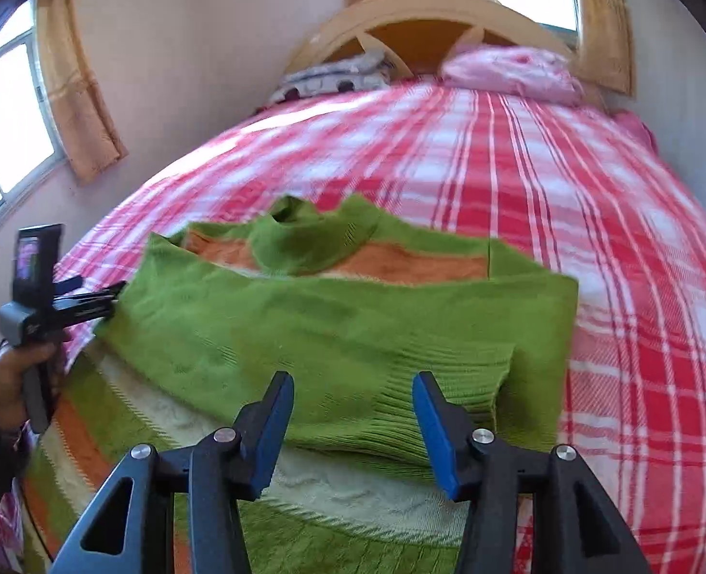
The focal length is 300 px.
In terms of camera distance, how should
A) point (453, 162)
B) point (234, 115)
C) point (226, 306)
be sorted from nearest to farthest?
point (226, 306)
point (453, 162)
point (234, 115)

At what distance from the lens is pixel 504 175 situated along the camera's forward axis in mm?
325

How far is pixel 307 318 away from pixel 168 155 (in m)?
1.851

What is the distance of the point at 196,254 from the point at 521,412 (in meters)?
0.312

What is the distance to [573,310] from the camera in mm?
153

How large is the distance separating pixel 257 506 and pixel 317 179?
0.383m

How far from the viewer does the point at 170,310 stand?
0.747ft

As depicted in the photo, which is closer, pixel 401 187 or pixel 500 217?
pixel 500 217

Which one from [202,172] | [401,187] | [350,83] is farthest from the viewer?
[350,83]

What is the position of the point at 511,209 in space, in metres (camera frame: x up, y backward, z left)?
(0.082, -0.270, -0.165)

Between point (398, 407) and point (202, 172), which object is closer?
point (398, 407)

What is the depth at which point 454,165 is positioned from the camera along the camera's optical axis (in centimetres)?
36.4

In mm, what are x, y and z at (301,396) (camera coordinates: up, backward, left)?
(-59, -151, 28)

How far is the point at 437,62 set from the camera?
1133 mm

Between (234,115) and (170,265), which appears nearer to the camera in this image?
(170,265)

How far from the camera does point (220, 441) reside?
68mm

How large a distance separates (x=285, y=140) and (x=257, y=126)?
1.233 feet

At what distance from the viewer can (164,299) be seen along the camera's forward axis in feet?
0.797

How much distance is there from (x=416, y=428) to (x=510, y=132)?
1.847ft

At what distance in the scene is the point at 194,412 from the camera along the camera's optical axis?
0.526 ft

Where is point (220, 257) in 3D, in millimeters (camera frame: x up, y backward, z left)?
(33, -295, 142)

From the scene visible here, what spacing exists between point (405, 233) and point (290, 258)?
0.101 metres

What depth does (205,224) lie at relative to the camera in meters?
0.333
